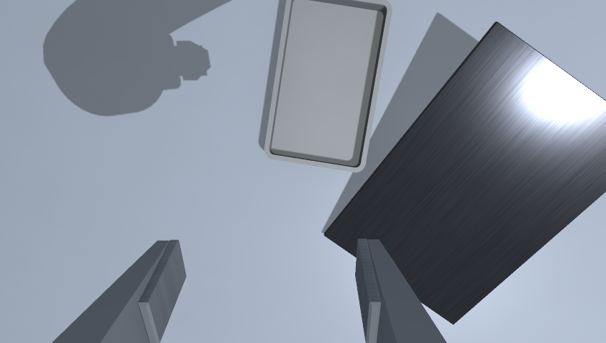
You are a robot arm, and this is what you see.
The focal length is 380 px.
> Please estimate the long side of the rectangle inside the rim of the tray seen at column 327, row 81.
Approx. 141 mm.
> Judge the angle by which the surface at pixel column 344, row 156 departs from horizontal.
Approx. 0°.
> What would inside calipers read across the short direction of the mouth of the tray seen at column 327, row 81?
Approx. 82 mm.
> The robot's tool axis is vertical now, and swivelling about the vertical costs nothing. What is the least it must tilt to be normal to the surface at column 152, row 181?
Approx. 0°.
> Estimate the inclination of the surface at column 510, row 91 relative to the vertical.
Approx. 73°.
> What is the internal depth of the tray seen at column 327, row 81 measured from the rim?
Approx. 17 mm.
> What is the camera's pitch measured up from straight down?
Approx. 5°.
